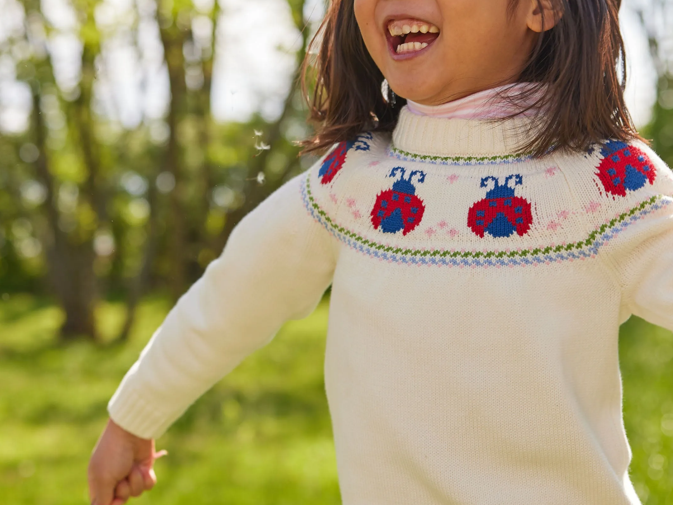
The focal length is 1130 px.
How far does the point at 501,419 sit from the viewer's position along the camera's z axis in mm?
1679

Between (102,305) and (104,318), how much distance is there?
5866mm

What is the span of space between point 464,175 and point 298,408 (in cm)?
773

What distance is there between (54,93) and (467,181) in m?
16.6

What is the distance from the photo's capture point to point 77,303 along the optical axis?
57.9 ft

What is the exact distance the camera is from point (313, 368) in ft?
37.7

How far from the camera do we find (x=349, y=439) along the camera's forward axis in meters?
1.85

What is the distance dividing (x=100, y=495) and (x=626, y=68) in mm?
1196

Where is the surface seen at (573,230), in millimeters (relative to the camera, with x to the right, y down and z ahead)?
(349, -32, 1675)

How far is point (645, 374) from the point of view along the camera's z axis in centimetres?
823

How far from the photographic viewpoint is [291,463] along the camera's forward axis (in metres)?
7.17

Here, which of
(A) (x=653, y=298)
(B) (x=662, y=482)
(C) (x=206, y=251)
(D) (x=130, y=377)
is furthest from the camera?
(C) (x=206, y=251)

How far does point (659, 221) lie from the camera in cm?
164

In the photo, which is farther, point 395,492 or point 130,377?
point 130,377

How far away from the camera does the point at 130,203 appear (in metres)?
32.1

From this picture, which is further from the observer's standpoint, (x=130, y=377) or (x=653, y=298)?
(x=130, y=377)

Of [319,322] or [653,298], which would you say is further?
[319,322]

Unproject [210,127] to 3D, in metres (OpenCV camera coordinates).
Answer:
(-1.48, -1.46, 13.35)

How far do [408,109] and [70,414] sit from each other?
8367 mm

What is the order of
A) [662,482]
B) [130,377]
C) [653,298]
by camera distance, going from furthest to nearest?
[662,482], [130,377], [653,298]

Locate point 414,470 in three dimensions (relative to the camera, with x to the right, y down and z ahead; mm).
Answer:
(121, 337, 1746)

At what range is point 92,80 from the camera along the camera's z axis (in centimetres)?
1497

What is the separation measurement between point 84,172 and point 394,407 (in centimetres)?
1655
